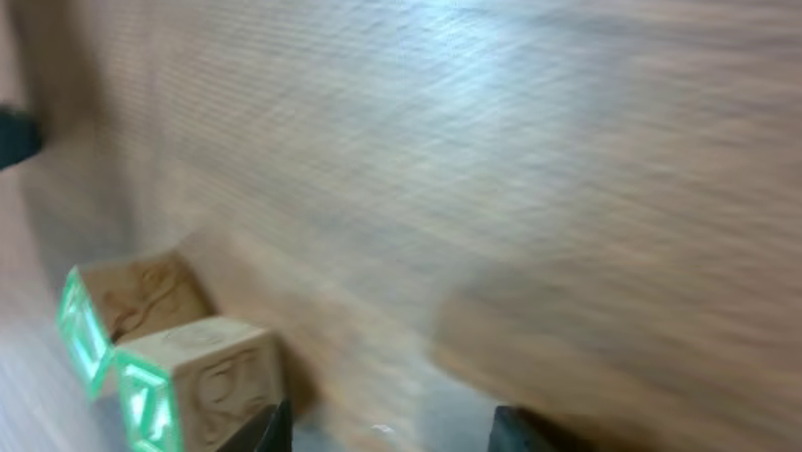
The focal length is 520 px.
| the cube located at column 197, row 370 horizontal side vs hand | left |
